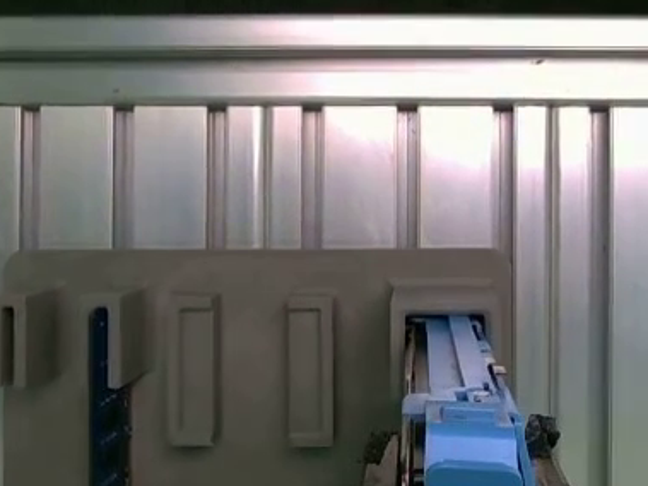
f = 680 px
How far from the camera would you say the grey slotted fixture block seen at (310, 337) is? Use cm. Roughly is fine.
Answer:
The depth is 26 cm.
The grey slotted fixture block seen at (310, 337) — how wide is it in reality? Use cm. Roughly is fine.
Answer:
Best guess: 2 cm.
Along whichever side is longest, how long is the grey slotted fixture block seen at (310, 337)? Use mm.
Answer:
Probably 59 mm.
